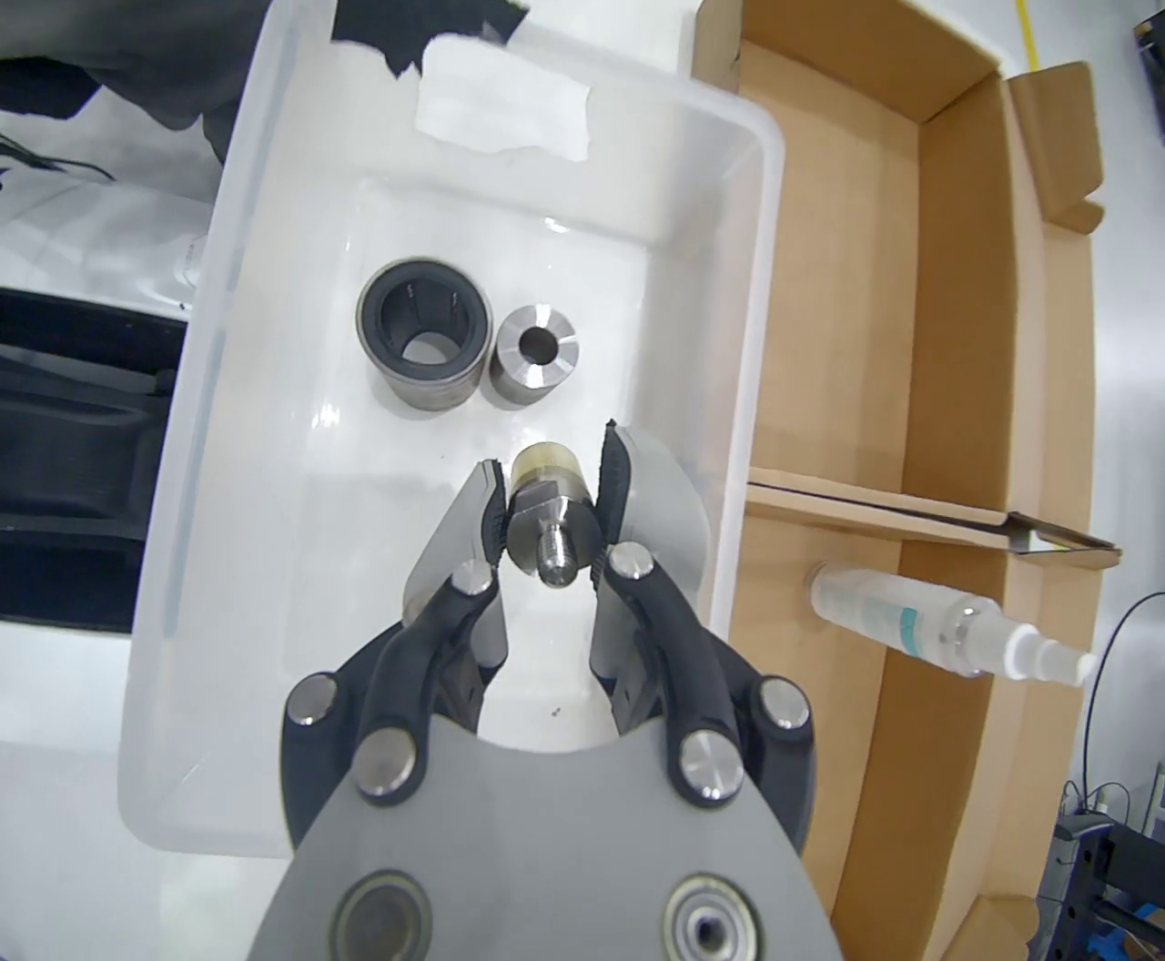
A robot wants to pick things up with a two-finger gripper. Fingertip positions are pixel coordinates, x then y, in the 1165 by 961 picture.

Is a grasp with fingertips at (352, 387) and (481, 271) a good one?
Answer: Yes

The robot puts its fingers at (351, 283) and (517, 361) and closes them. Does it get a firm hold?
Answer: Yes

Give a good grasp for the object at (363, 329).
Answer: [[344, 354], [510, 324]]

